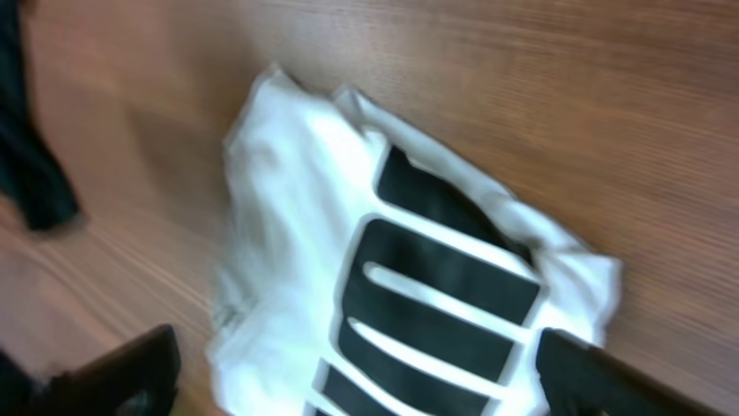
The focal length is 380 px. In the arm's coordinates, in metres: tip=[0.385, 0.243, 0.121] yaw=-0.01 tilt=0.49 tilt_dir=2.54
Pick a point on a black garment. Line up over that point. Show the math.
Black garment: pixel (35, 184)
Going straight down, the gripper lands at: (455, 240)
Gap right in the picture ≈ -0.422 m
Gap up in the picture ≈ 0.009 m
Picture right, in the arm's axes = (cos(yaw), sin(yaw)) = (cos(-0.01), sin(-0.01)) = (1.000, -0.010)
Picture up, in the arm's axes = (-sin(yaw), cos(yaw)) = (0.010, 1.000)
Move = gap right × picture right + gap up × picture up = -0.422 × (1.000, -0.010) + 0.009 × (0.010, 1.000) = (-0.422, 0.013) m
Goal = tip + move = (0.385, 0.243) + (-0.422, 0.013) = (-0.037, 0.256) m
Distance to move = √((-0.422)² + 0.013²) = 0.422 m
Lined up to begin with (within 0.02 m)? 0.422 ≥ 0.02, so no
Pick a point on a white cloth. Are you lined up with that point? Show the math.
White cloth: pixel (308, 142)
Going straight down, the gripper lands at: (455, 240)
Gap right in the picture ≈ -0.092 m
Gap up in the picture ≈ 0.051 m
Picture right, in the arm's axes = (cos(yaw), sin(yaw)) = (cos(-0.01), sin(-0.01)) = (1.000, -0.010)
Picture up, in the arm's axes = (-sin(yaw), cos(yaw)) = (0.010, 1.000)
Move = gap right × picture right + gap up × picture up = -0.092 × (1.000, -0.010) + 0.051 × (0.010, 1.000) = (-0.091, 0.052) m
Goal = tip + move = (0.385, 0.243) + (-0.091, 0.052) = (0.294, 0.295) m
Distance to move = √((-0.091)² + 0.052²) = 0.105 m
Lined up (within 0.02 m)? 0.105 ≥ 0.02, so no
